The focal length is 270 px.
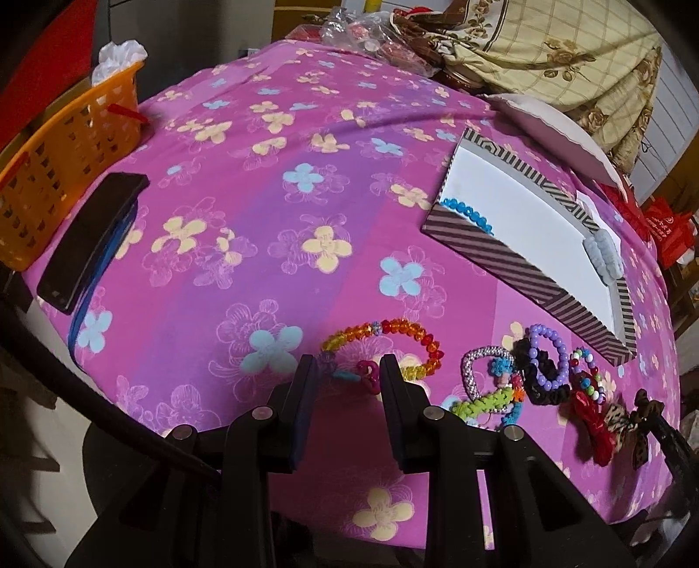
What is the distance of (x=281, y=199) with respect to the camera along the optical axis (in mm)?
222

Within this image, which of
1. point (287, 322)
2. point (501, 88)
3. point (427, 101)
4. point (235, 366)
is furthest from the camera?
point (501, 88)

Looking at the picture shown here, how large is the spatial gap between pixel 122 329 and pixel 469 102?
0.774 meters

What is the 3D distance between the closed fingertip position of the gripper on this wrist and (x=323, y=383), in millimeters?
39

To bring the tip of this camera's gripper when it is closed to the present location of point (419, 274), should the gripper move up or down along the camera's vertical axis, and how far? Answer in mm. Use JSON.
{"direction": "up", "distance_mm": 50}

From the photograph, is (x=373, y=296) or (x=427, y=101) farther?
(x=427, y=101)

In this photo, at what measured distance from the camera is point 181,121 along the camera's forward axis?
0.891ft

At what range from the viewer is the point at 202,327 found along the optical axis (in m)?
0.160

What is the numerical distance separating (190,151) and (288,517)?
13.58 inches

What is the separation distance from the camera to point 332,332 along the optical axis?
0.578 feet

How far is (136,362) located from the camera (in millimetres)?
137

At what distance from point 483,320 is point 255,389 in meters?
0.181

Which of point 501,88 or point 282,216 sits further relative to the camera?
point 501,88

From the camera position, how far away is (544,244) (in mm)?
274

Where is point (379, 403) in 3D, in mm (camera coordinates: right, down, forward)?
(19, 70, 160)

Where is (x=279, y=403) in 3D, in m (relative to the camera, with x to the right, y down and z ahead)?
(-0.024, 0.038, 0.085)

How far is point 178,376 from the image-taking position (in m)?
0.141

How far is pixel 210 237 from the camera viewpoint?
0.632ft

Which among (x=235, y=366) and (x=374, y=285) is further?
(x=374, y=285)

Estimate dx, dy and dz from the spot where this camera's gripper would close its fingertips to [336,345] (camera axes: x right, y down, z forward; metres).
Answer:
(-0.008, -0.001, 0.042)

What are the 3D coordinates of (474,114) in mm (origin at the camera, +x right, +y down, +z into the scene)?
(255, -367, 416)

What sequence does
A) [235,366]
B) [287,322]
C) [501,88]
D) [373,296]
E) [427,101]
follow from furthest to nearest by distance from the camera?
[501,88] > [427,101] > [373,296] > [287,322] > [235,366]

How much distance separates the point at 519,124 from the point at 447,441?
0.707 m

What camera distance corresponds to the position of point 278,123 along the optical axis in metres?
0.263

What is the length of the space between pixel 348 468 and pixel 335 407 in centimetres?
4.0

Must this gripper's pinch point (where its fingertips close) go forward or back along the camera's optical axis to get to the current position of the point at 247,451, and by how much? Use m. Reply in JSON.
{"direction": "back", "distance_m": 0.071}

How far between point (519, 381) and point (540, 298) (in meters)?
0.094
